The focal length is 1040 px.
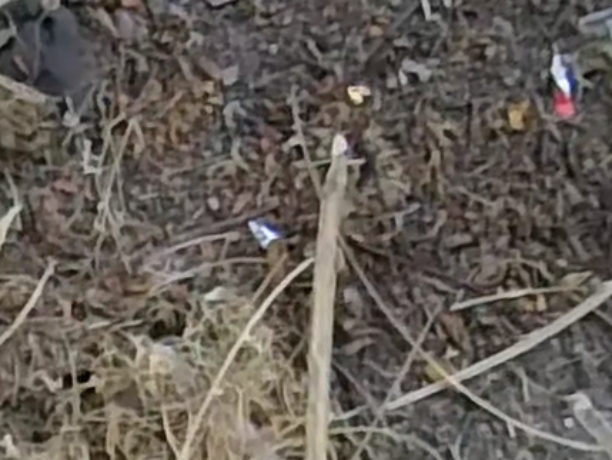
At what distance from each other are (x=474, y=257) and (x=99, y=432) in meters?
0.372

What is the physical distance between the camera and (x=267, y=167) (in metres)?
0.942

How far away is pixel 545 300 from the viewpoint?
950 millimetres

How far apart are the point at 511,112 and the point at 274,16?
24.4cm

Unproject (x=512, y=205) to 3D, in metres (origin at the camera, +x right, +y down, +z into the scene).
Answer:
(0.187, -0.022, 0.975)

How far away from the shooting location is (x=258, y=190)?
0.932 metres

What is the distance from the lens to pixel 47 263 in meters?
0.844

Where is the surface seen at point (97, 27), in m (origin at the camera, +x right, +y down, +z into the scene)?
(-0.193, -0.186, 0.958)

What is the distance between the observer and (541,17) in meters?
1.083

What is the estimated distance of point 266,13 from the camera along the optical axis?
3.329 feet

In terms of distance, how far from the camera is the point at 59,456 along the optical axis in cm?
78.0

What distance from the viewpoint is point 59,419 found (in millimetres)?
802

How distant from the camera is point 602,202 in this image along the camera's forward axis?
984mm

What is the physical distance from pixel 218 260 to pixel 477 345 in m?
0.238

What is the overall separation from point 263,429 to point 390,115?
0.335m

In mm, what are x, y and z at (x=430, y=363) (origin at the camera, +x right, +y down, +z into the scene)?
(105, 115, 904)
